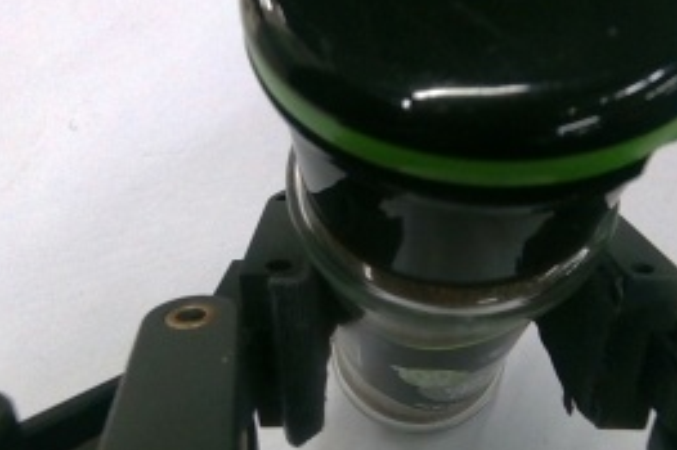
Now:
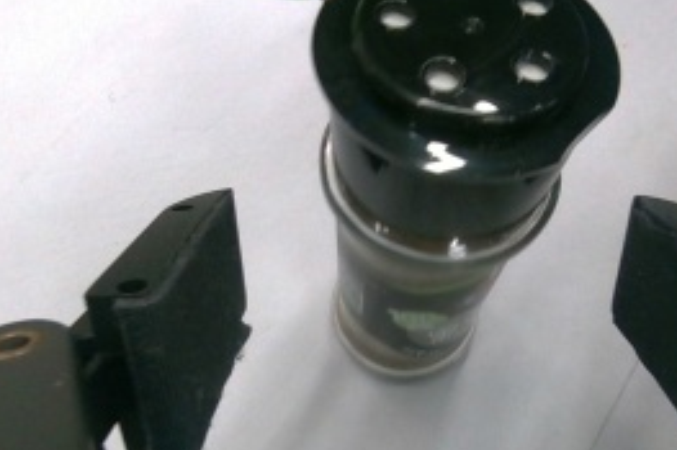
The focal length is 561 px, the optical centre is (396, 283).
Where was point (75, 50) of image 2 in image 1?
[31, 76]
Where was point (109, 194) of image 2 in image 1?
[72, 235]
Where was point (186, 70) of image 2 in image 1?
[154, 88]
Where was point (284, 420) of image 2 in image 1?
out of view
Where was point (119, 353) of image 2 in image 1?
on the gripper
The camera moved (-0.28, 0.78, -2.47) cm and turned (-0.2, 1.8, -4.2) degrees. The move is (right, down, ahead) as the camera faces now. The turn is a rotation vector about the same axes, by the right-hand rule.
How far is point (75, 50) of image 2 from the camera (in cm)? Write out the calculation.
Same point in image 1: (31, 76)
Lens distortion: small
Corrected for the turn = (31, 76) rotated by (0.2, -1.8, 4.2) degrees = (22, 42)
Disparity in x = 22 − 75 = -53 px
Pixels from centre = 22 − 396 = -374 px
Depth = (focal length × move right − pixels from centre × move ahead) / disparity = (561 × (-0.28) − (-374) × (-2.47)) / (-53) = (-157.08 − 923.78) / (-53) = -1080.86 / (-53) = 20.4 cm
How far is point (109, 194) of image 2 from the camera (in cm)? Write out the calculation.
Same point in image 1: (72, 235)
Lens distortion: small
Corrected for the turn = (72, 235) rotated by (0.2, -1.8, 4.2) degrees = (53, 207)
Disparity in x = 53 − 109 = -56 px
Pixels from centre = 53 − 396 = -343 px
Depth = (focal length × move right − pixels from centre × move ahead) / disparity = (561 × (-0.28) − (-343) × (-2.47)) / (-56) = (-157.08 − 847.21) / (-56) = -1004.29 / (-56) = 17.9 cm
